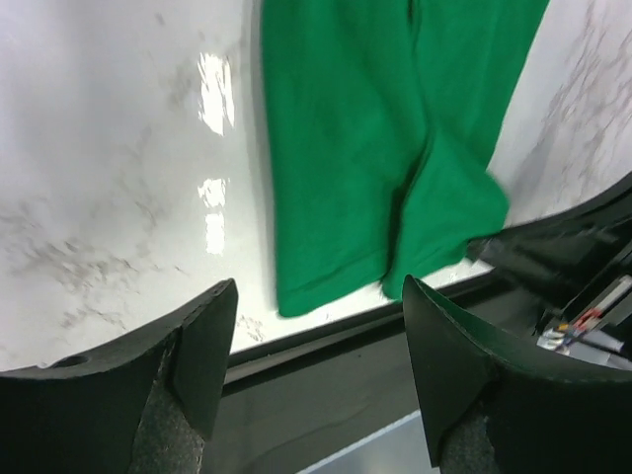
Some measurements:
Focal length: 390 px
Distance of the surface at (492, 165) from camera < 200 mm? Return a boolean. false
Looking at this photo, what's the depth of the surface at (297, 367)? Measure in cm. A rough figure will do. 27 cm
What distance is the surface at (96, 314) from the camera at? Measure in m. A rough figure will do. 0.17 m
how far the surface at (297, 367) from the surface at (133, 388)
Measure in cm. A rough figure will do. 21 cm
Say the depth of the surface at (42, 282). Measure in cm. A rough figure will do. 15 cm
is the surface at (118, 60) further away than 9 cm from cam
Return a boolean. true
